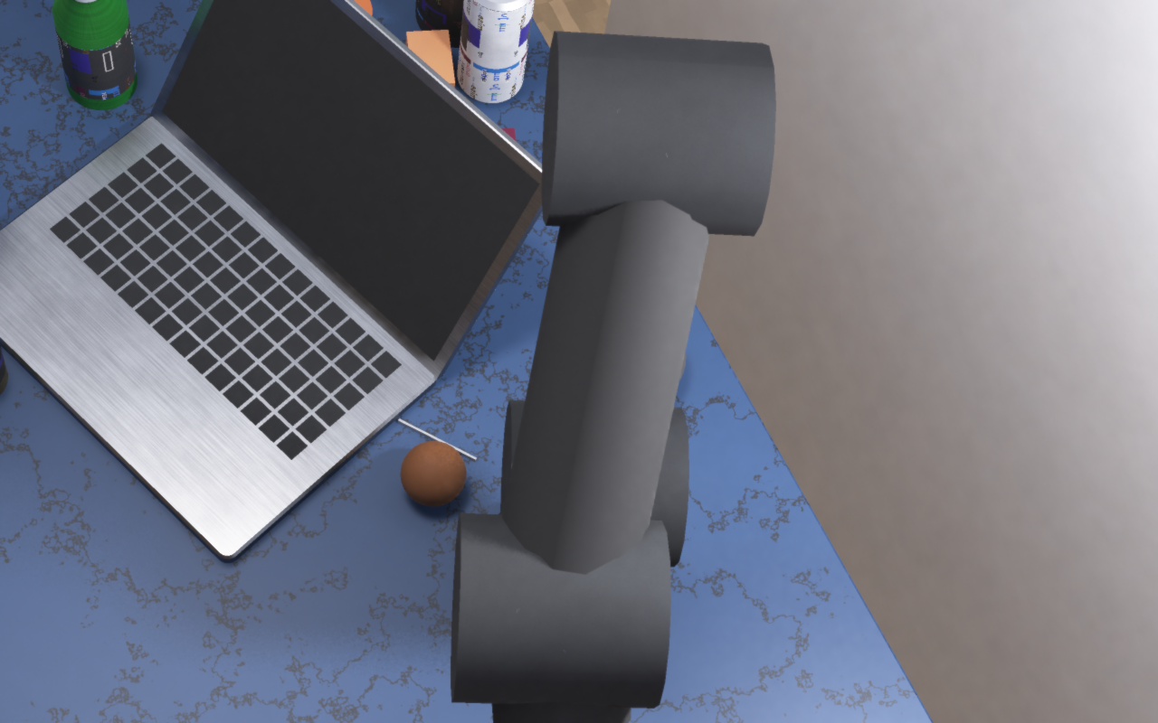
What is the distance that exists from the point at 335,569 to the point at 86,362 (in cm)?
24.1

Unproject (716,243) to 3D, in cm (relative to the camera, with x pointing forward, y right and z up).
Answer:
(238.1, 15.1, 12.9)

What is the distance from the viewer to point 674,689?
1.540 meters

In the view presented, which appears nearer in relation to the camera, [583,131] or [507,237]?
[583,131]

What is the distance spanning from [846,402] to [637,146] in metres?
1.158

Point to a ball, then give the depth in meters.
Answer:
(433, 474), 1.545 meters

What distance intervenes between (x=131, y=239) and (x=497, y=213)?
0.295 meters

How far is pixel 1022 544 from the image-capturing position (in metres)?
1.963

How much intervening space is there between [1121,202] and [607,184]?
634 millimetres

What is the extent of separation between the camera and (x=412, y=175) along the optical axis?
5.164 feet

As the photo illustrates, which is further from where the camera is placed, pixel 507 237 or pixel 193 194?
pixel 193 194

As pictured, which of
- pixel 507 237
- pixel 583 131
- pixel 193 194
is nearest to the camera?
pixel 583 131

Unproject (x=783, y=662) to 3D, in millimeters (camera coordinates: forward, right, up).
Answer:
(1557, 146, -216)

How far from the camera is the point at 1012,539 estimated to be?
1.978 m

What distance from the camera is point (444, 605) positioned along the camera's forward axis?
155.1cm

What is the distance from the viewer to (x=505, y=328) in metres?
1.653

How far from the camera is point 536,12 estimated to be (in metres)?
2.853

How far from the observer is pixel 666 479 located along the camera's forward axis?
134.2 centimetres
